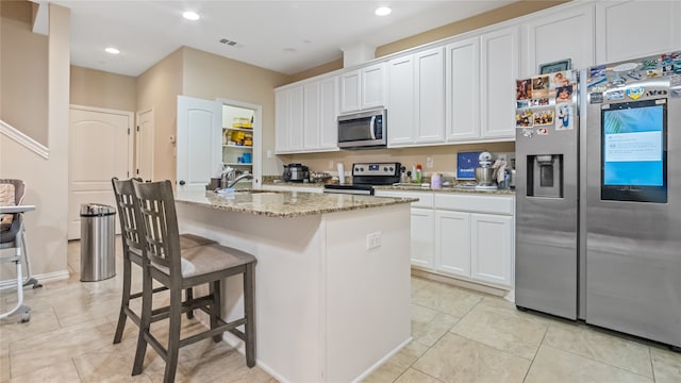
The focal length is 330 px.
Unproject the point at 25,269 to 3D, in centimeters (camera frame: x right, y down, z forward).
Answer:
(-313, 78, 327)

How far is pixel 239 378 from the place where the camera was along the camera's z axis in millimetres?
1747

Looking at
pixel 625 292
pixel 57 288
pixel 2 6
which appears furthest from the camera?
pixel 2 6

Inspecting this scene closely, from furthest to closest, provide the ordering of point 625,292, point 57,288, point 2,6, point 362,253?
point 2,6, point 57,288, point 625,292, point 362,253

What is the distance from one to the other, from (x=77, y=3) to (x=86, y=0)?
16 centimetres

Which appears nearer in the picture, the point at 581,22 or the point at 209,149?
the point at 581,22

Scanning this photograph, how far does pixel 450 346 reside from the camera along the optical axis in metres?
2.07

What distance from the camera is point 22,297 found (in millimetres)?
2617

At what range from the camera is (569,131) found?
234cm

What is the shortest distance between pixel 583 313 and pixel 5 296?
4665 mm

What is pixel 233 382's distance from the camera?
5.61 ft

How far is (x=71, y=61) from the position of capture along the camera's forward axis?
16.4ft

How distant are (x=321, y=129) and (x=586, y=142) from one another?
3202mm

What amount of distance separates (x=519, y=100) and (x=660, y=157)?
936mm

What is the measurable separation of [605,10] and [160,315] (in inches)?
150

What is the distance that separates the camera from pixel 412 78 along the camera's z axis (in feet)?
12.2

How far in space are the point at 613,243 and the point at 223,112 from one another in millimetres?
5284

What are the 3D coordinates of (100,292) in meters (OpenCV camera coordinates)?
(-2.18, 0.91, 3.00)

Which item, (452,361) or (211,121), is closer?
(452,361)

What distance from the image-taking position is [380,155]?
445cm

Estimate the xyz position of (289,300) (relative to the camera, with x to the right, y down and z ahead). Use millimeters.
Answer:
(-252, 545, 1648)

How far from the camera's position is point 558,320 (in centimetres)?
243
